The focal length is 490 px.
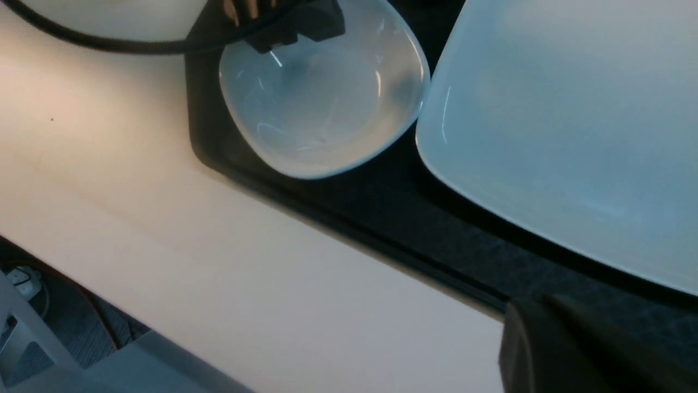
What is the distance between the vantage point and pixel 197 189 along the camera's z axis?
1.137 feet

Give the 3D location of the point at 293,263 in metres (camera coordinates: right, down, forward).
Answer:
(-0.044, 0.038, 0.326)

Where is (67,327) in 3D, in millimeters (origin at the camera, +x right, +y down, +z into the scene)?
(-709, 296, 1210)

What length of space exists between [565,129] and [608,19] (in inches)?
3.14

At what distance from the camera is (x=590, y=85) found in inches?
12.44

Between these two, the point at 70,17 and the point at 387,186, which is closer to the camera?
the point at 387,186

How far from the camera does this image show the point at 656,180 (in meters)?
0.30

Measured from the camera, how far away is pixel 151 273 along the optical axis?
0.34 meters

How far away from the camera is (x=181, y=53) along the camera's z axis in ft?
1.21

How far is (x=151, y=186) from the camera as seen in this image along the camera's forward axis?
0.35 meters

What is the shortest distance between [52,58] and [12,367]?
11.82 inches

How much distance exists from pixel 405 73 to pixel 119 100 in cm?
21.6

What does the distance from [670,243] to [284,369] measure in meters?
0.24

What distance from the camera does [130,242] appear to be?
347mm

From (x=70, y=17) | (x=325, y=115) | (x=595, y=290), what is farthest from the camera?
(x=70, y=17)

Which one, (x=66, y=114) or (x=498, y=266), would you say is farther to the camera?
(x=66, y=114)

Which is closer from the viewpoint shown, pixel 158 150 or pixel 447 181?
pixel 447 181

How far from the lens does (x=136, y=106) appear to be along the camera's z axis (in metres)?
0.37

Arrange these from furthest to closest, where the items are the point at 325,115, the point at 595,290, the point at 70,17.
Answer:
the point at 70,17
the point at 325,115
the point at 595,290

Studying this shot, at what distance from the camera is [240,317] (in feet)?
1.06

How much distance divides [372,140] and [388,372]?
0.477 ft

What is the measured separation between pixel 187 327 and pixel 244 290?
0.148ft

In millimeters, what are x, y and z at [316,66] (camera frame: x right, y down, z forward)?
(-30, -97, 348)
